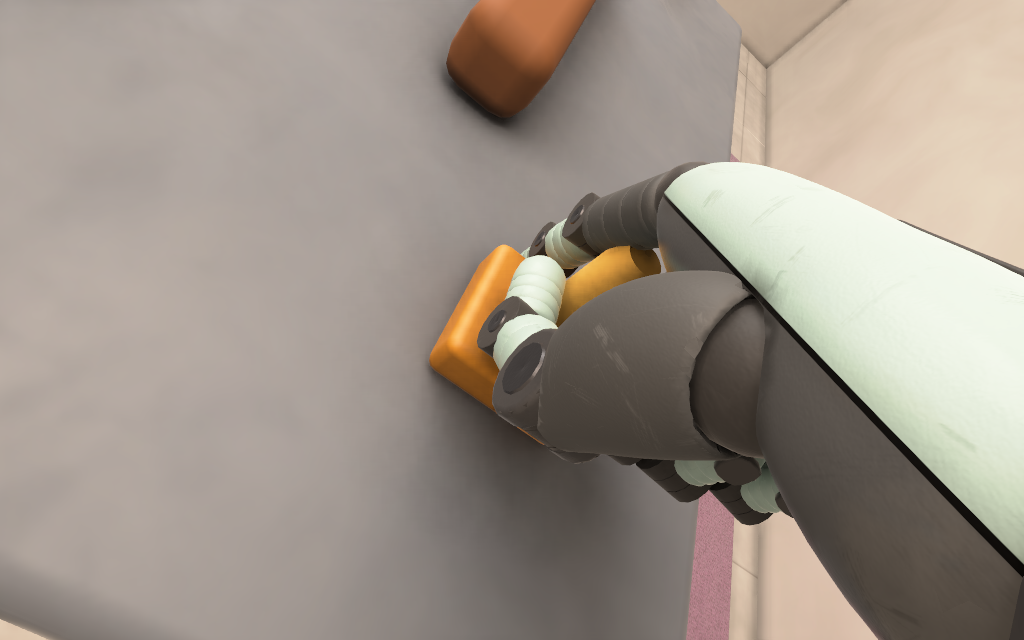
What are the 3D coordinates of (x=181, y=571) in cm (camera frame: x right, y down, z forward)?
(-6.8, 5.2, 11.7)

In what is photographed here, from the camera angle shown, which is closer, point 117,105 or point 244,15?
point 117,105

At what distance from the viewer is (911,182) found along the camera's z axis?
169.6cm

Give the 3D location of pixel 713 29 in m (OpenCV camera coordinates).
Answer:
(0.168, -0.243, 0.473)

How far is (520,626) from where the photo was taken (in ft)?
0.502

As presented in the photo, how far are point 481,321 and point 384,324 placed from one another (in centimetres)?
2.9

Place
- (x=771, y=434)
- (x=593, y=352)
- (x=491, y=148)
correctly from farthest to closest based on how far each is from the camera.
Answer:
(x=491, y=148), (x=593, y=352), (x=771, y=434)

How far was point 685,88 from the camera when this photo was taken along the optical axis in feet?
1.256

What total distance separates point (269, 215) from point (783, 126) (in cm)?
288.3

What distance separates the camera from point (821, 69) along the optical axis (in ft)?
8.576

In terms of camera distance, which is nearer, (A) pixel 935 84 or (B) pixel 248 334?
(B) pixel 248 334

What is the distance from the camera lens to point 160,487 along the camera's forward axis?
0.397 ft

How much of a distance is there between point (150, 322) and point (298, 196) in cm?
5.8

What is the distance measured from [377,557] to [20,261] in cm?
10.5

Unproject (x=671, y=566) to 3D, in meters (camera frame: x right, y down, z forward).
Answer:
(0.054, 0.084, 0.192)

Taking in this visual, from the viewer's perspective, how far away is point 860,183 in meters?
1.889

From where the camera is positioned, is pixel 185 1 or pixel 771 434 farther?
pixel 185 1

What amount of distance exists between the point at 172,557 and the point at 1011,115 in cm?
210.1

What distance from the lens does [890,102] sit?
6.636ft

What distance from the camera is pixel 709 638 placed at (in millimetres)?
1154

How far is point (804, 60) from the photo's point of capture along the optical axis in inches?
111.14

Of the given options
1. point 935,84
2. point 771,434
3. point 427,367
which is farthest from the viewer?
point 935,84

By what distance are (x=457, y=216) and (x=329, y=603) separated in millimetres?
131
